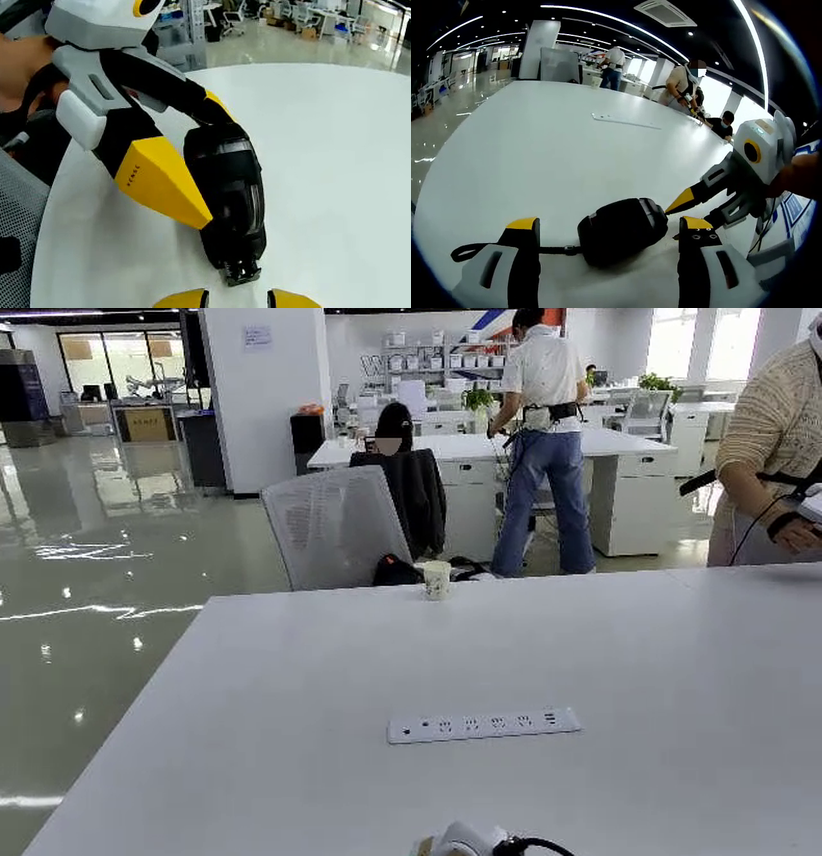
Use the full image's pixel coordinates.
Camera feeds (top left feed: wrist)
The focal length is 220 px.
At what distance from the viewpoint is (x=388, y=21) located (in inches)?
128.56

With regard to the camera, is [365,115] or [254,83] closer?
[365,115]

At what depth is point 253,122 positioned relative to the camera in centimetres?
29.6

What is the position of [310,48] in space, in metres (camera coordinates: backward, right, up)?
(-3.081, 1.655, 1.831)

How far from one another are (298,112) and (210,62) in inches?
104.20

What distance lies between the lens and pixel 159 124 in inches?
12.92

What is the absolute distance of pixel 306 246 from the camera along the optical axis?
15.9 cm

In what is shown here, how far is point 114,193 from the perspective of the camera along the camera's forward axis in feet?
0.75

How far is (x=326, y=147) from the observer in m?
0.25

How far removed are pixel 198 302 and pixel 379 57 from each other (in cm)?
478.1

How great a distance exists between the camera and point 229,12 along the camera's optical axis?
364.9cm

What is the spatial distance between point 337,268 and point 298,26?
4.67 metres

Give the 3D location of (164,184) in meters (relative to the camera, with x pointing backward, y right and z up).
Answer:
(-0.094, -0.018, -0.013)

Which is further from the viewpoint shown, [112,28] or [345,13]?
[345,13]

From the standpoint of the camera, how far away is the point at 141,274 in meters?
0.16

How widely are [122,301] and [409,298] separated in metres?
0.25

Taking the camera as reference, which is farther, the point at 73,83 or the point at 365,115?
the point at 365,115
